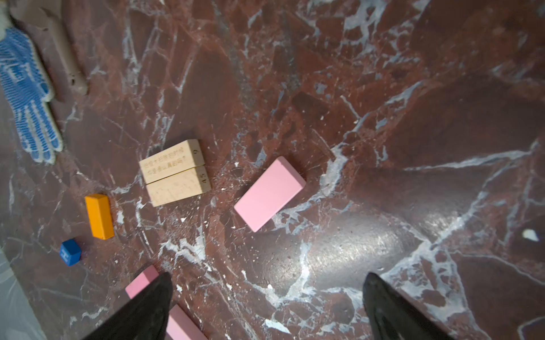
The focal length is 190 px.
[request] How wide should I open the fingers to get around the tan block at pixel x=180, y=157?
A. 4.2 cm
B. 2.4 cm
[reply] B
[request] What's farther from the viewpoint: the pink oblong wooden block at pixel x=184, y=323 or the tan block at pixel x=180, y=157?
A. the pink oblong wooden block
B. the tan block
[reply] A
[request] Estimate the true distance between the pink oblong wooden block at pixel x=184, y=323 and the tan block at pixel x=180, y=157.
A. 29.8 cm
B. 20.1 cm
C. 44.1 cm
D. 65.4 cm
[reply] B
